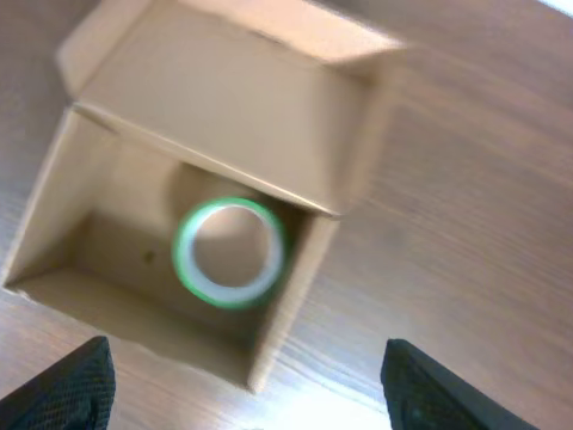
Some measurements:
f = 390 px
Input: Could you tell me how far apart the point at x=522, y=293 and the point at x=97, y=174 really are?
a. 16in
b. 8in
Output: a
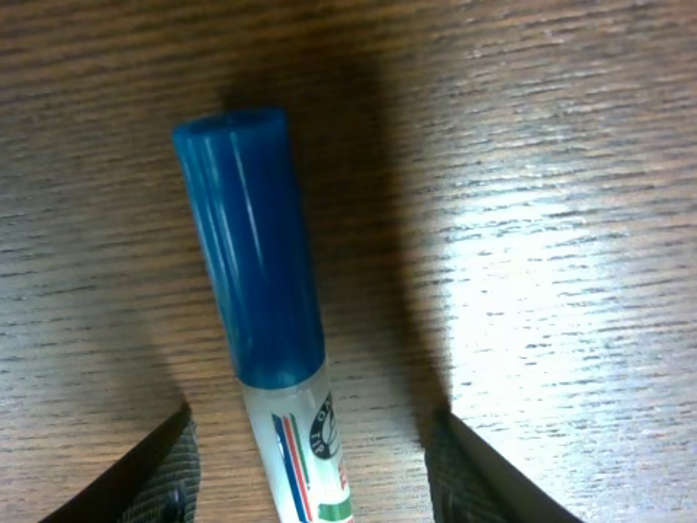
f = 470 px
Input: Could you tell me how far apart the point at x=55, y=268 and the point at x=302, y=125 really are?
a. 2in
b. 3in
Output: a
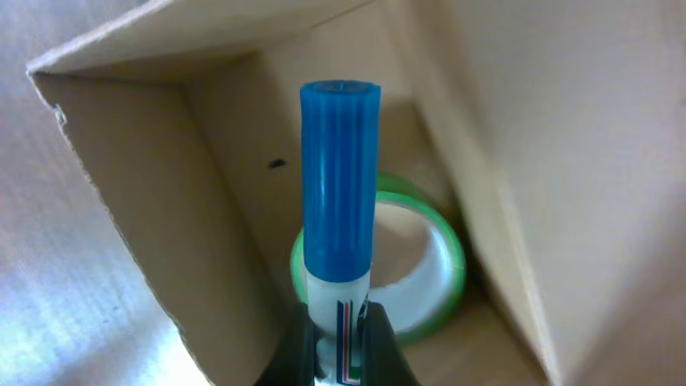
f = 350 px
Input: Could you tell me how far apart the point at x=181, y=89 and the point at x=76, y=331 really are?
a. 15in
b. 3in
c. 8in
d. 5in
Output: c
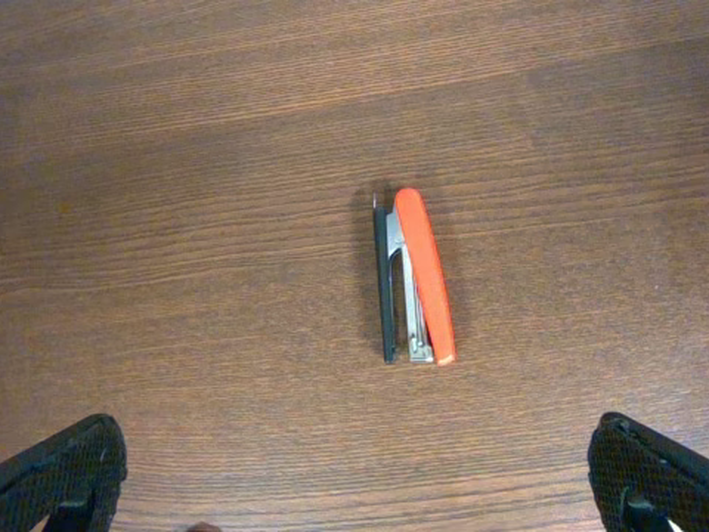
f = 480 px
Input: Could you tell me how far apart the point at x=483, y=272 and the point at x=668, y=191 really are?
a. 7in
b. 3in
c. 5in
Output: c
